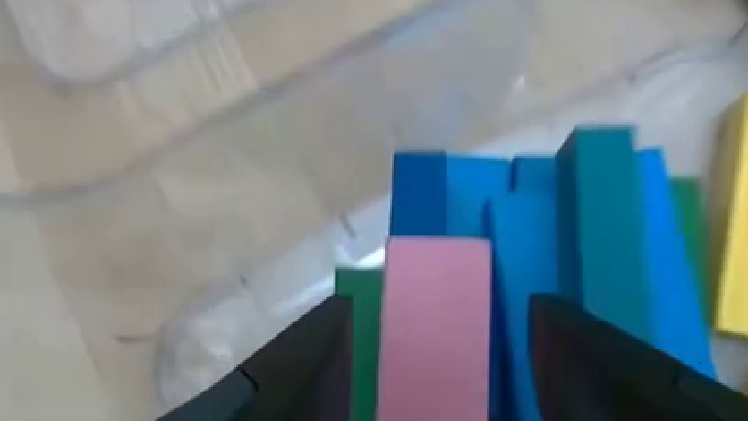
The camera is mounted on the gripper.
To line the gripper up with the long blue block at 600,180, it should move 0.037 metres right and 0.017 metres up.
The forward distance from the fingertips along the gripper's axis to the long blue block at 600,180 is 0.029 metres.
